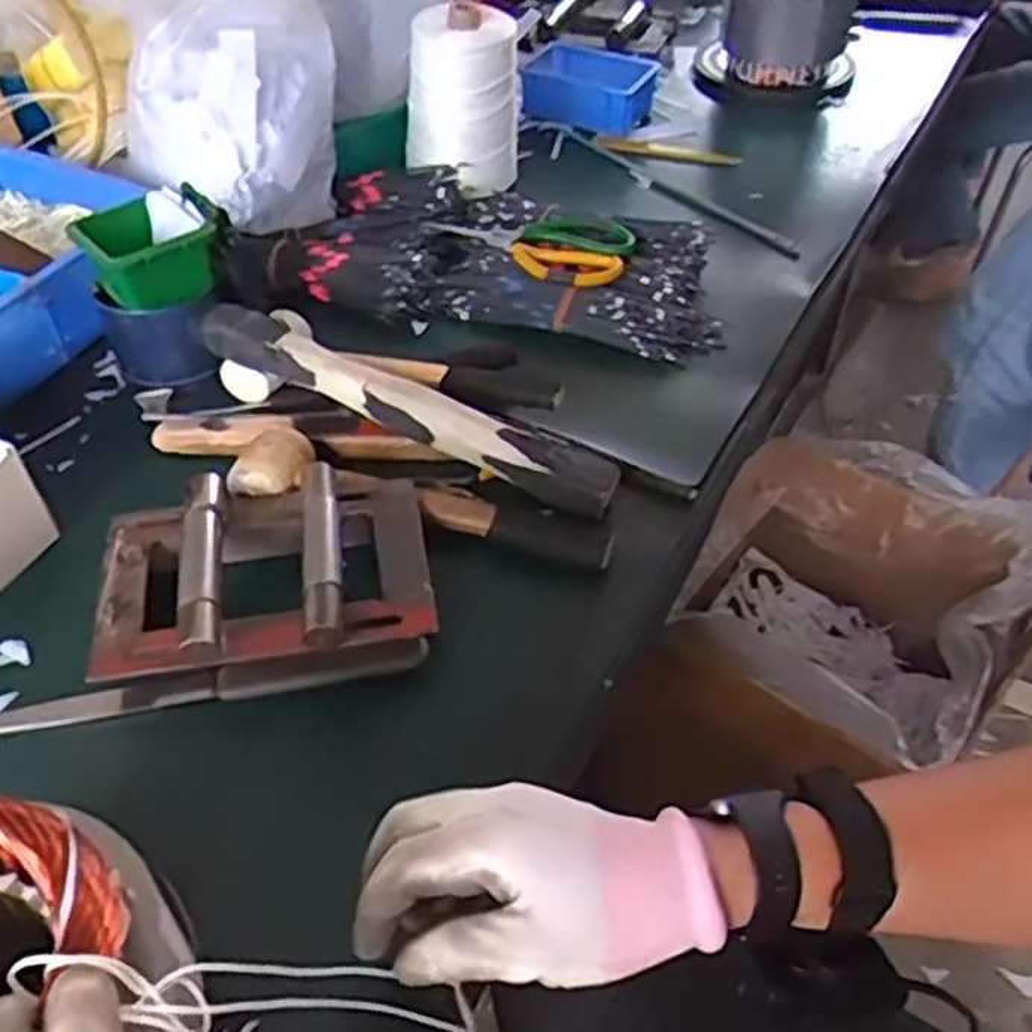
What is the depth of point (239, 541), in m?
0.552
